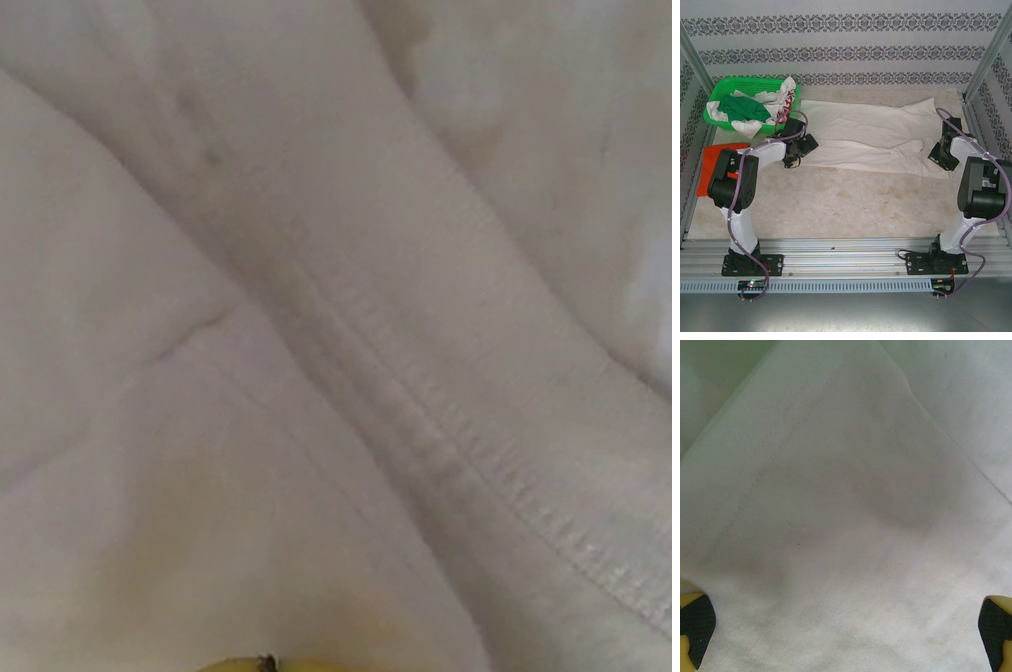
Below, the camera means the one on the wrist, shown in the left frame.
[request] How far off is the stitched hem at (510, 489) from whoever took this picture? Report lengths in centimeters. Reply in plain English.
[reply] Relative to the camera, the stitched hem at (510, 489) sits at a depth of 11.6 cm.
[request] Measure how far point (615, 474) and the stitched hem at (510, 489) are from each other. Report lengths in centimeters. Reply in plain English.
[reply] Point (615, 474) and the stitched hem at (510, 489) are 1.2 cm apart.
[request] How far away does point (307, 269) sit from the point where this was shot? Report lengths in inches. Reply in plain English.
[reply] The range from the camera to point (307, 269) is 4.5 in.
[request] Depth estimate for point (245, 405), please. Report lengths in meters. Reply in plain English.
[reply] From where the picture was taken, point (245, 405) is about 0.103 m away.
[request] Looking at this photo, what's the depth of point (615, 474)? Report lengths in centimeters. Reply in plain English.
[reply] The camera is separated from point (615, 474) by 11.6 cm.
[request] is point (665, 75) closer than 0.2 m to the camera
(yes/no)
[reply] Yes.
